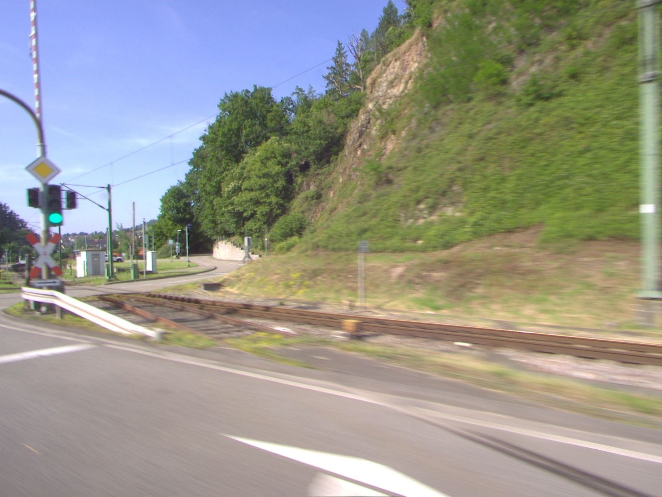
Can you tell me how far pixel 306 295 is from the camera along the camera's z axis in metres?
18.2

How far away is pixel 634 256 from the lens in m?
11.4

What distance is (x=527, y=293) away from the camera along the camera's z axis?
1180 centimetres

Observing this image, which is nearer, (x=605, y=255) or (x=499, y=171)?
(x=605, y=255)

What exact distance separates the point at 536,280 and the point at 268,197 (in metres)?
56.7

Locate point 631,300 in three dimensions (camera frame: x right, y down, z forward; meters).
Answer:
(7.60, 1.27, 9.81)

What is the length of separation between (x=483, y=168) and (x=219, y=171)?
201 feet

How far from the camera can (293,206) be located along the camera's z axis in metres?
59.5

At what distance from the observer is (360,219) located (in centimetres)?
2402

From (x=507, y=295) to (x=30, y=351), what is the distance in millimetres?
11564

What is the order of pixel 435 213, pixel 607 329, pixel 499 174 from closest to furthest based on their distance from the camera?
pixel 607 329 < pixel 499 174 < pixel 435 213

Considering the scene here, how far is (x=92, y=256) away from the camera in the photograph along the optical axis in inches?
1655

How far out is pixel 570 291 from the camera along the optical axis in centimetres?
1116

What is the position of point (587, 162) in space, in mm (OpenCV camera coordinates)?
(10136, -3260, 15498)

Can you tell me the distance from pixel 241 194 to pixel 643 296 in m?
59.1

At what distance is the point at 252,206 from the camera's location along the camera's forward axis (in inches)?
2368

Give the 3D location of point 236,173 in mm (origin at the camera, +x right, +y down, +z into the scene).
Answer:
(-15641, -11896, 68762)

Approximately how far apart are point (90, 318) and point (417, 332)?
7.19m

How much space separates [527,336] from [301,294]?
11498mm

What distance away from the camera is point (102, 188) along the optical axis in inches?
1317

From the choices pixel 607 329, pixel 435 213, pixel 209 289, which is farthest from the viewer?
pixel 209 289

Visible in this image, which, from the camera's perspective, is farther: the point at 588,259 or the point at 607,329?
the point at 588,259

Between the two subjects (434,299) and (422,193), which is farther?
(422,193)
